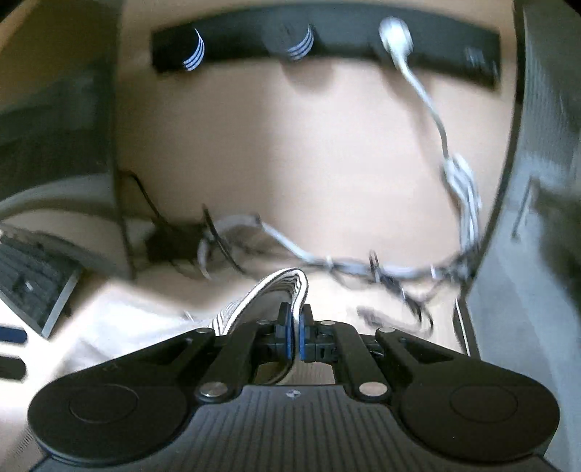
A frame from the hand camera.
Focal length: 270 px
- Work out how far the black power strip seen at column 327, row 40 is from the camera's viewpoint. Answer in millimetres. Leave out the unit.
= 240
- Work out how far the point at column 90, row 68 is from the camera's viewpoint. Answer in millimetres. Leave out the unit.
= 134
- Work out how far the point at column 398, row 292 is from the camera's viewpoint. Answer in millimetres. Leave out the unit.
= 346
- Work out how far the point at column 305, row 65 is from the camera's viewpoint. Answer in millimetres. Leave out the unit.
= 278
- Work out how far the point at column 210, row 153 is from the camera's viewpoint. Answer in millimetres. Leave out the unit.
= 362
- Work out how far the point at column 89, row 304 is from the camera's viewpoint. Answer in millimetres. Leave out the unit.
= 316
